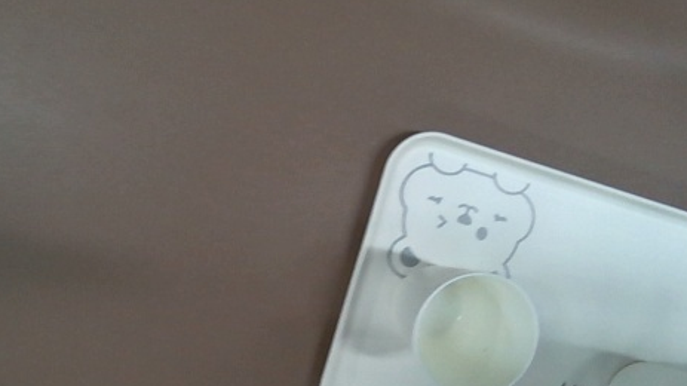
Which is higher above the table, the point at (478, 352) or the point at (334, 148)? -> The point at (478, 352)
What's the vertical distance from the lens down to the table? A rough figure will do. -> 39 cm
